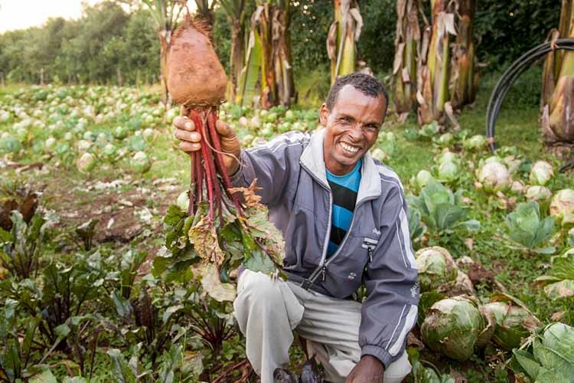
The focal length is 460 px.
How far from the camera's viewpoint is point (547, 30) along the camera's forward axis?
8320mm

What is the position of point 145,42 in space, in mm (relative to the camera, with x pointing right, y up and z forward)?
(-7255, 7607, 23391)

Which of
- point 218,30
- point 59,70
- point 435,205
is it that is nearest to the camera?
point 435,205

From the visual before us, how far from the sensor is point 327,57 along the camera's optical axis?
12.4 m

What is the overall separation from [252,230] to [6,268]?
1.90 metres

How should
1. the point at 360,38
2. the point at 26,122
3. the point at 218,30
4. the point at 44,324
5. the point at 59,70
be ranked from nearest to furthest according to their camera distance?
the point at 44,324 < the point at 26,122 < the point at 360,38 < the point at 218,30 < the point at 59,70

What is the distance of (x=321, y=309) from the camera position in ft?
6.17

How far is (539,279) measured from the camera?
2160 mm

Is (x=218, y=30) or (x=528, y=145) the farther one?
(x=218, y=30)

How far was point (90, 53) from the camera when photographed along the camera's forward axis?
26.7 m

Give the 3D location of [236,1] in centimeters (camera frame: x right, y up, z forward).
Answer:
(-91, 345, 830)

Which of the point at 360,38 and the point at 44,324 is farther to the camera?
the point at 360,38

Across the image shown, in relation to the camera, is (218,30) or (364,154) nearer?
(364,154)

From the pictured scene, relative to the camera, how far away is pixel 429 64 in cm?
585

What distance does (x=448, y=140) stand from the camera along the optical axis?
4.90 meters

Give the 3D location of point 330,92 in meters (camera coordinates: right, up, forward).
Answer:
(0.18, 0.42, 1.95)

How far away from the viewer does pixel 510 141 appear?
5.39 metres

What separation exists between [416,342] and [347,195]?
804 millimetres

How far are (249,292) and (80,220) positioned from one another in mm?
2584

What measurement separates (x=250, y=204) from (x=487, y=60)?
31.9 ft

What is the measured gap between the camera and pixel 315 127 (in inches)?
244

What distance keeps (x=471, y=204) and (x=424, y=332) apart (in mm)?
1869

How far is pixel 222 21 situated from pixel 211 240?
14.2 meters
